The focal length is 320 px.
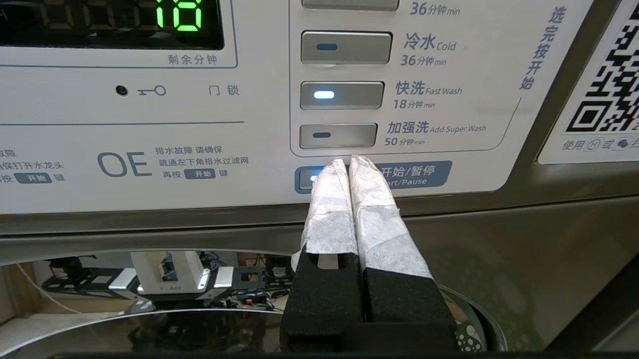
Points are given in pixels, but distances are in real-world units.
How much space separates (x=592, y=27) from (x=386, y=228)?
11.0 cm

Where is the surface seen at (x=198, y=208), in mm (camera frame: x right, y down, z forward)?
(-52, 11, 136)

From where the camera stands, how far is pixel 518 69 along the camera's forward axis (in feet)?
0.40

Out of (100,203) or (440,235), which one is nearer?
(100,203)

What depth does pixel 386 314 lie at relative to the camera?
68mm

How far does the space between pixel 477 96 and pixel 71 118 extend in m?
0.14

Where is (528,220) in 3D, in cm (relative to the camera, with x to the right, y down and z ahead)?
(11.7, 2.2, 18.5)

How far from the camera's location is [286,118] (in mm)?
118

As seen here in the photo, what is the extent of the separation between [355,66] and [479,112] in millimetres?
56

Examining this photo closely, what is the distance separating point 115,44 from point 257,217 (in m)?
0.08

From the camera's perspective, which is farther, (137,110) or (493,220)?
(493,220)

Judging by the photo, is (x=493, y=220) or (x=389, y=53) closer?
(x=389, y=53)

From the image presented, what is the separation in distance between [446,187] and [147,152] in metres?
0.13

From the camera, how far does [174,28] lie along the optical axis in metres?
0.10

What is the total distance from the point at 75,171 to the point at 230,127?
60 millimetres

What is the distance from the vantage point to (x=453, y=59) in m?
0.12

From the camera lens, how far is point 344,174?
0.12 metres

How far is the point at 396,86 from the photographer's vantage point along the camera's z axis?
118 mm

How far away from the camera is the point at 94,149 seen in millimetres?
116

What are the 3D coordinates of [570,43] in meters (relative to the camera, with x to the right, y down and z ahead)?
(0.091, -0.051, 0.119)

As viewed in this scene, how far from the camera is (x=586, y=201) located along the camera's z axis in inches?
7.20

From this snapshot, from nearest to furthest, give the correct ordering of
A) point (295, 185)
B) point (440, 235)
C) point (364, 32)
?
point (364, 32), point (295, 185), point (440, 235)

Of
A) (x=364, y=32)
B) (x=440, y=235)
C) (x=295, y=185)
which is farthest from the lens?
(x=440, y=235)
